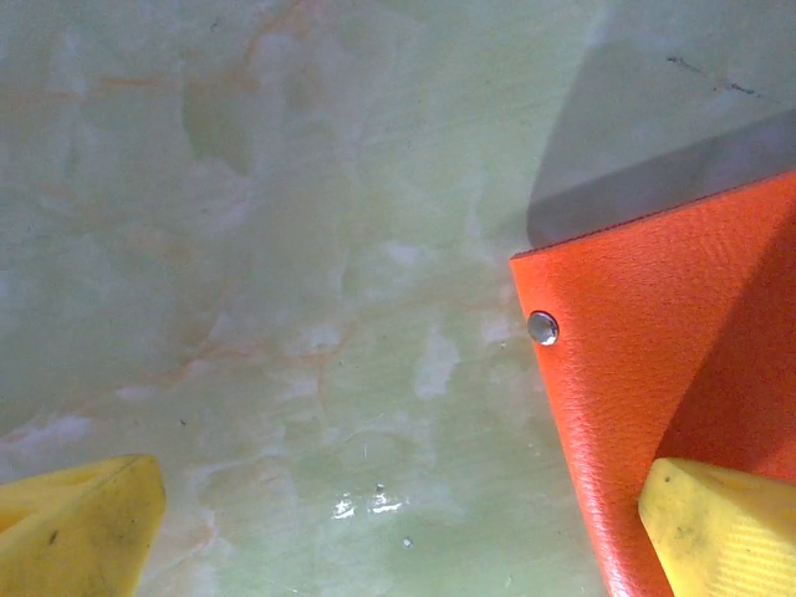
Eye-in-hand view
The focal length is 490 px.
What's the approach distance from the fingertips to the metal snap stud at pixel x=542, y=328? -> Approx. 8 mm.
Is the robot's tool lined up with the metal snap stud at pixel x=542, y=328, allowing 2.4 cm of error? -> No.
